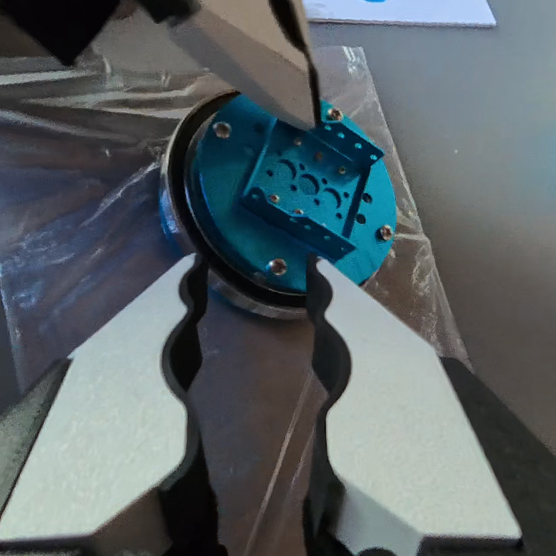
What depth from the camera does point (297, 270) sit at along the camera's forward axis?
16.0 centimetres

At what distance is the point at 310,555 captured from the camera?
0.16 meters

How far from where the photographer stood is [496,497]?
66mm

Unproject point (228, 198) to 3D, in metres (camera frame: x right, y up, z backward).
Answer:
(-0.017, 0.026, -0.158)

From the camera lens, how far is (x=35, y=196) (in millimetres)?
164

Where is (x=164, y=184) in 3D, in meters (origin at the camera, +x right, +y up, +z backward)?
(-0.041, 0.032, -0.167)

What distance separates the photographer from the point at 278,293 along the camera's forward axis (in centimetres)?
16.5

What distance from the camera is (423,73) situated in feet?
0.86

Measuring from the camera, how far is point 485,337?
21.7 cm

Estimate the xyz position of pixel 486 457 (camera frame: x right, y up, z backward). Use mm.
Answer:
(32, -28, -73)

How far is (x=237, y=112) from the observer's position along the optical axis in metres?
0.17

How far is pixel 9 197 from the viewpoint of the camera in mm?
161
